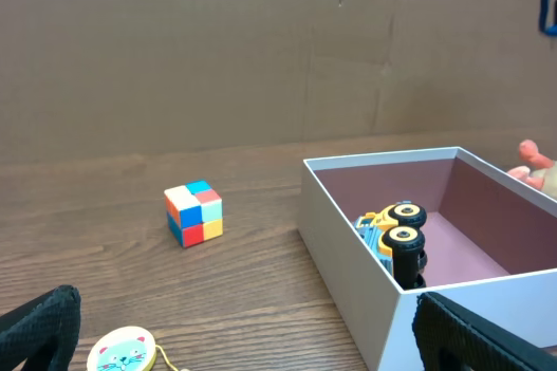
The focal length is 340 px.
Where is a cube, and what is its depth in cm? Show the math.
Location: (192, 200)
Endpoints: (187, 184), (203, 241)
Size in pixels = sqrt((203 - 187)^2 + (241 - 184)^2) = 59 px
Real size ≈ 6.7 cm
Depth = focal length * real size / size in pixels = 340 * 6.7 / 59 = 38.6 cm
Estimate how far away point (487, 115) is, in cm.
70.2
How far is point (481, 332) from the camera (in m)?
0.07
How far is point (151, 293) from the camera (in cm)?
32.2
